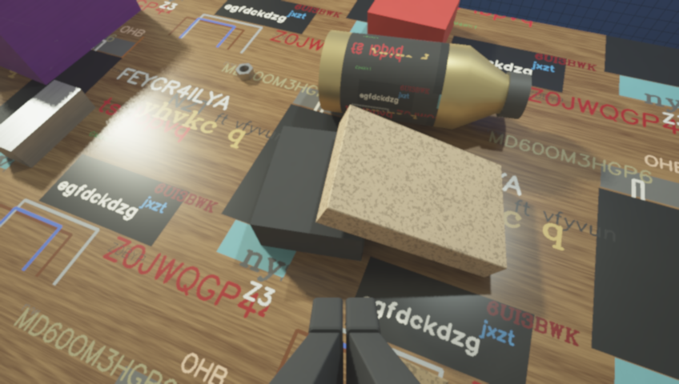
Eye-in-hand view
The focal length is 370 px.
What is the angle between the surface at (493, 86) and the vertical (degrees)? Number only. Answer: 45
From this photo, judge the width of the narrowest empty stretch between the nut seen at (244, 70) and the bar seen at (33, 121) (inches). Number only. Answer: 4.5
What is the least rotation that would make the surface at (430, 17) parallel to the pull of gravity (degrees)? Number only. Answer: 90
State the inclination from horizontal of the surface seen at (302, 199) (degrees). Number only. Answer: 0
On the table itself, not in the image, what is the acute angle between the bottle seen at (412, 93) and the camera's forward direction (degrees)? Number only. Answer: 74
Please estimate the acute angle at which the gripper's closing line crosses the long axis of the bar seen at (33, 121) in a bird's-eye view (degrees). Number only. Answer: 66
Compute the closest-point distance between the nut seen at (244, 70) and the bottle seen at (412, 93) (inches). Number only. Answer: 2.8
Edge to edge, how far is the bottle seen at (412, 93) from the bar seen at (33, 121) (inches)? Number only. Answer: 7.3
